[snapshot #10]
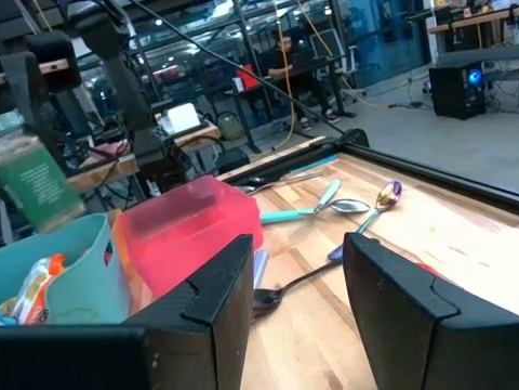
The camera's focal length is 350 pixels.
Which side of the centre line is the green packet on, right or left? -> left
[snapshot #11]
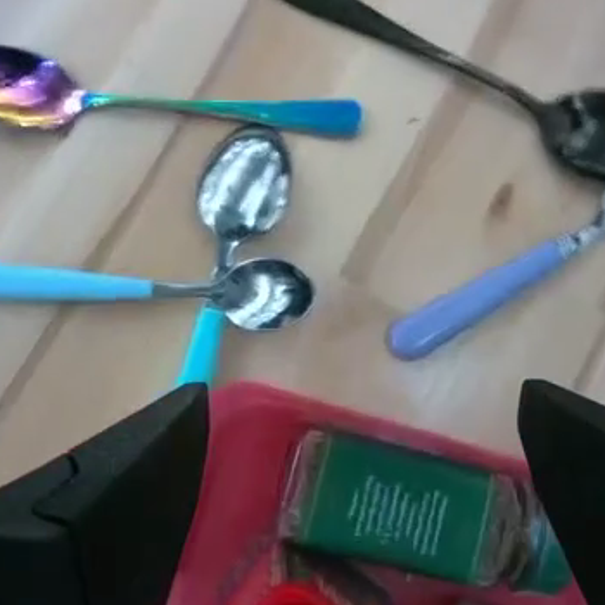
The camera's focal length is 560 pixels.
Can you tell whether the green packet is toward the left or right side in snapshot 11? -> right
